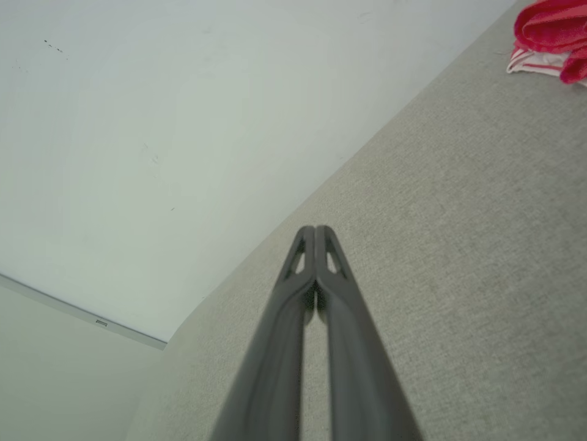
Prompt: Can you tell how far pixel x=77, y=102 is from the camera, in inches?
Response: Looks like 25.1 inches.

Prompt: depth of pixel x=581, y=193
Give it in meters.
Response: It's roughly 0.147 meters from the lens.

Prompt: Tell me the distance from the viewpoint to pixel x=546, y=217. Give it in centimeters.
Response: 15.6 centimeters.

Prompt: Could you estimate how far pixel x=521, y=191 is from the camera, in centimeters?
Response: Maybe 17.6 centimeters.

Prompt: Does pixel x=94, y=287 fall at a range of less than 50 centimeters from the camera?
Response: no

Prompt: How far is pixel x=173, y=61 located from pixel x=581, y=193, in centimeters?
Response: It's about 64.3 centimeters.

